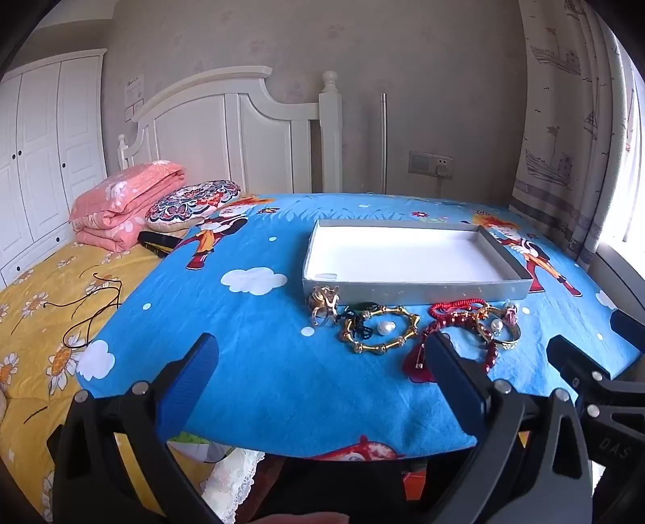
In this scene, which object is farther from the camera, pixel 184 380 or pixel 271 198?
pixel 271 198

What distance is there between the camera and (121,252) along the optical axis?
0.797 metres

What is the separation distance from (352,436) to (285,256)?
0.879ft

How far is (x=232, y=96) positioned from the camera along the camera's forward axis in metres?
0.866

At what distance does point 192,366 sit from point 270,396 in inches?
4.52

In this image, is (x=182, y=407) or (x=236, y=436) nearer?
(x=182, y=407)

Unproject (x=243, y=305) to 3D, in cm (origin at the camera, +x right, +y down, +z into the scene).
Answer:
(-8.9, 4.5, 27.1)

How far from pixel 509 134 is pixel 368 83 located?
59.1 centimetres

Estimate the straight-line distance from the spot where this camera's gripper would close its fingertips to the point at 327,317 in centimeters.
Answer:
12.0

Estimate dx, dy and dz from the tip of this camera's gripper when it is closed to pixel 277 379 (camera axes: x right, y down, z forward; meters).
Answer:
(-0.036, 0.060, 0.059)

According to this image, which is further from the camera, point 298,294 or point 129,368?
point 298,294

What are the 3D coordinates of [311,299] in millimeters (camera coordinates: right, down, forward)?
(-11, 34, 248)

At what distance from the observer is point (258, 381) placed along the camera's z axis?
0.615 feet

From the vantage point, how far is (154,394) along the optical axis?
0.061 meters

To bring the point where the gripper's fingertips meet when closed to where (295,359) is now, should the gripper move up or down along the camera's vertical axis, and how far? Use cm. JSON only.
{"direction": "down", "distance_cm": 4.8}

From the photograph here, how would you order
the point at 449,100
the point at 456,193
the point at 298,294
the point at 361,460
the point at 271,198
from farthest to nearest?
the point at 456,193, the point at 449,100, the point at 271,198, the point at 298,294, the point at 361,460

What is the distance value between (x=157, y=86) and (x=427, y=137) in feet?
4.993

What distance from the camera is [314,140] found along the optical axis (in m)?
0.899

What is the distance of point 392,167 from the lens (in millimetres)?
897

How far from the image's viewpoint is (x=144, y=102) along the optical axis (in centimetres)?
102.8

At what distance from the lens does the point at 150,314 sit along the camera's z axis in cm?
25.3

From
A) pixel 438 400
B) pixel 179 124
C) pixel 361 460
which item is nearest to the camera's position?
pixel 361 460

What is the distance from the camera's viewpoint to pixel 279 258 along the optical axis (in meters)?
0.359

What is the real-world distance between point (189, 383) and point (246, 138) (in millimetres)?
1099

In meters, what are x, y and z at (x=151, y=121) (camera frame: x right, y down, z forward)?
(-1.002, -0.847, 1.021)

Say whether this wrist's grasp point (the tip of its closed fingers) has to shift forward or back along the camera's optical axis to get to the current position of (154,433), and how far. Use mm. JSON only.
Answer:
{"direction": "back", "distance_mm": 86}

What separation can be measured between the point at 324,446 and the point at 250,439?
5.3 cm
